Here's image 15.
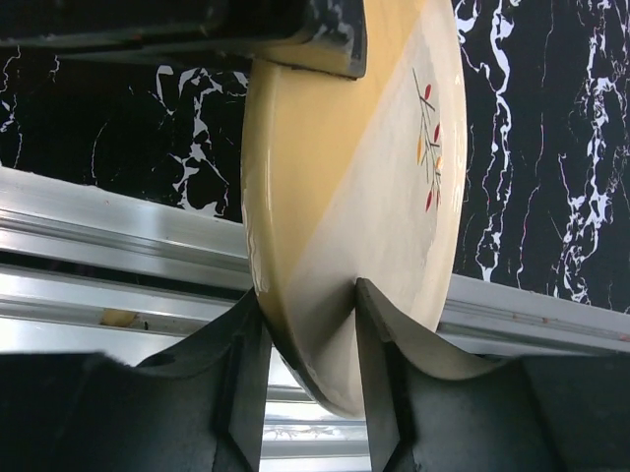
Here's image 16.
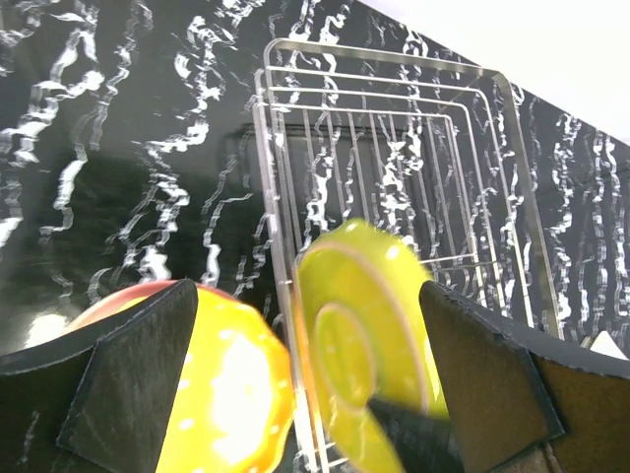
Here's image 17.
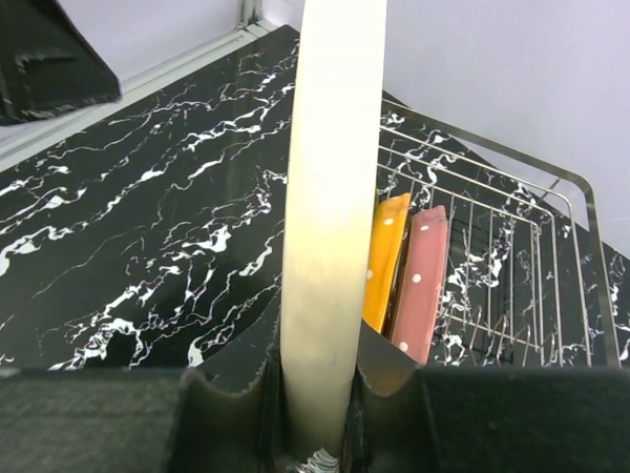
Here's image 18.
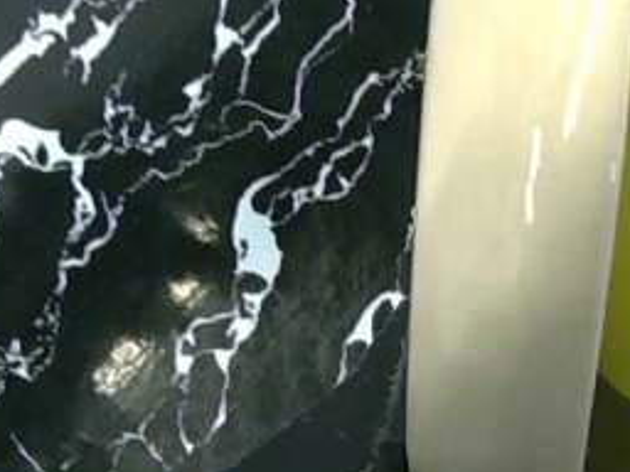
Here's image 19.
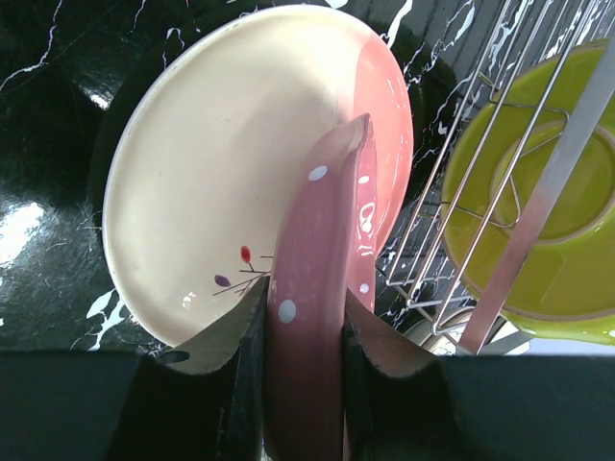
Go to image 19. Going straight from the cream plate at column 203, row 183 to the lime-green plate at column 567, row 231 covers 20.8 cm.
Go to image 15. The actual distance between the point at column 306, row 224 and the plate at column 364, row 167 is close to 3.9 cm.
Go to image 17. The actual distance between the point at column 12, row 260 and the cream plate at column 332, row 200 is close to 46.8 cm.
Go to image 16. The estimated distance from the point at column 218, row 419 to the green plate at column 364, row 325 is 18.2 cm.
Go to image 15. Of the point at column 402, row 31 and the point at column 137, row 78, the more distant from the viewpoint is the point at column 137, row 78.
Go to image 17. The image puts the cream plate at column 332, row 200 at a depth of 7.6 cm.
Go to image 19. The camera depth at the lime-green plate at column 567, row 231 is 21.7 cm.
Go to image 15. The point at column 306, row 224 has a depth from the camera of 11.3 cm.
